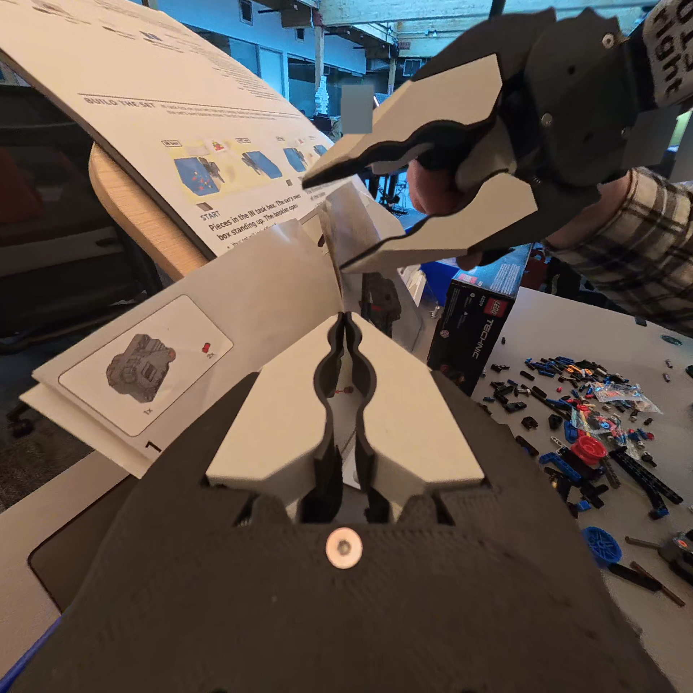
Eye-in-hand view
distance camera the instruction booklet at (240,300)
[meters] 0.145m.
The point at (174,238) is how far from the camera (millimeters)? 156mm.
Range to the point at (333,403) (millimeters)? 168mm.
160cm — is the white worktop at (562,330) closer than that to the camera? Yes.
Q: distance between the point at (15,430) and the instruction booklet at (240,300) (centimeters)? 159.6cm.
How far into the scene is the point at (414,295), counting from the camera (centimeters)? 33.4cm.
